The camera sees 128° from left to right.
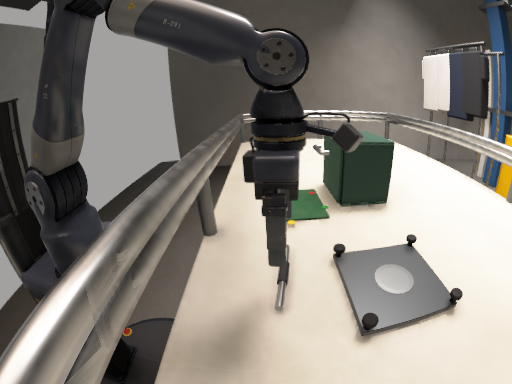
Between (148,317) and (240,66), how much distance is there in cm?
356.6

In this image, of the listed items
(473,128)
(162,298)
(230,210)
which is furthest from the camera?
(473,128)

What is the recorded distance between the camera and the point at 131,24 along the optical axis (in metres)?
0.194

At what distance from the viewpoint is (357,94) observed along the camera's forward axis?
3.425 meters

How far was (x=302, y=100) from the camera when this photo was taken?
3.518 metres

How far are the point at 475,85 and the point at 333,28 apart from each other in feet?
7.986

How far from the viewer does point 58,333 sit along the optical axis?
9.4 cm

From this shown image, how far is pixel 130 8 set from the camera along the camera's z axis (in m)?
0.178

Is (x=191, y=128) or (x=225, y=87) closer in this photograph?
(x=225, y=87)

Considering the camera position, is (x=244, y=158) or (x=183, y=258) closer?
(x=244, y=158)

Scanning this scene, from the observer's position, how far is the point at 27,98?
11.474 ft

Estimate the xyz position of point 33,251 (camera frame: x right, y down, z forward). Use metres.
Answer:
(-0.549, 0.147, 0.359)

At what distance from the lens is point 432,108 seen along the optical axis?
7.833 ft

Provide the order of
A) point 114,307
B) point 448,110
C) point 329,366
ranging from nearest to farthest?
1. point 114,307
2. point 329,366
3. point 448,110

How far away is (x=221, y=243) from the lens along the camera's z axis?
591 millimetres

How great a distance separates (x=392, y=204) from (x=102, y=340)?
843 millimetres

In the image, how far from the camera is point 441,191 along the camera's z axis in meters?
0.760

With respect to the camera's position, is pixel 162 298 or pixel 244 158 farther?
pixel 162 298

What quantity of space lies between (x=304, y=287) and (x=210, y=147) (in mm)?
430

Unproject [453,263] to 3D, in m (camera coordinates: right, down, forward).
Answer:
(0.488, 0.177, 0.396)

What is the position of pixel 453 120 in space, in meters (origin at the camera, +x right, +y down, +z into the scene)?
(4.231, -1.532, 3.435)

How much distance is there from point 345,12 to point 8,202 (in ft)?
14.782

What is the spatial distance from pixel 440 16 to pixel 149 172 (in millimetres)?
6797
